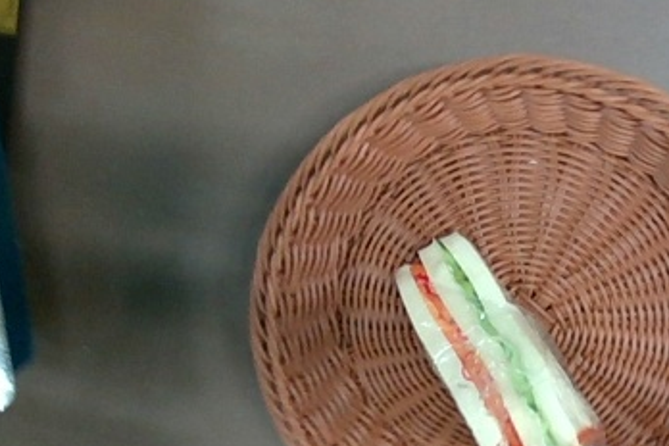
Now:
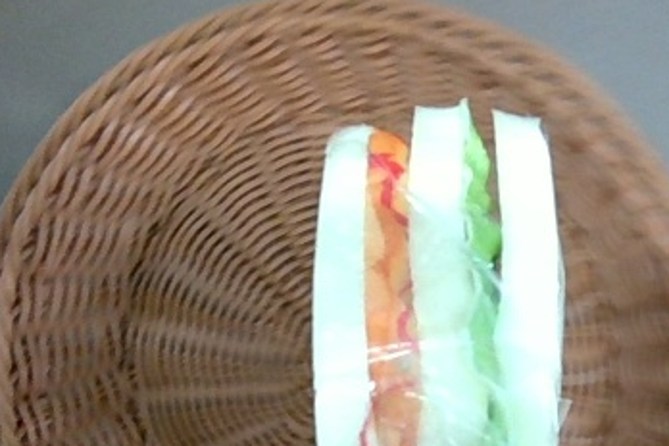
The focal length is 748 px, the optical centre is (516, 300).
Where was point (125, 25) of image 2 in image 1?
[303, 90]
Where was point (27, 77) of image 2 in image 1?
[236, 141]
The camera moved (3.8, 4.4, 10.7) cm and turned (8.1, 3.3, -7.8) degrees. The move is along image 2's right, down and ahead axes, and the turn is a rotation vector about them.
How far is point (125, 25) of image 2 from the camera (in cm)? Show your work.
In image 1: (303, 90)
Lens distortion: small
Corrected for the turn = (303, 90) rotated by (-8.1, -3.3, 7.8) degrees = (286, 168)
Disparity in x = 286 - 125 = 161 px
Pixels from centre = 286 - 516 = -230 px
Depth = (focal length * move right - pixels from centre * move ahead) / disparity = (748 * 3.8 - (-230) * 10.7) / 161 = (2842.4 - (-2461)) / 161 = 5303.4 / 161 = 32.9 cm
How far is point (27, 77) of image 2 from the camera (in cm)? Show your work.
In image 1: (236, 141)
Lens distortion: small
Corrected for the turn = (236, 141) rotated by (-8.1, -3.3, 7.8) degrees = (210, 207)
Disparity in x = 210 - 27 = 183 px
Pixels from centre = 210 - 516 = -306 px
Depth = (focal length * move right - pixels from centre * move ahead) / disparity = (748 * 3.8 - (-306) * 10.7) / 183 = (2842.4 - (-3274.2)) / 183 = 6116.6 / 183 = 33.4 cm
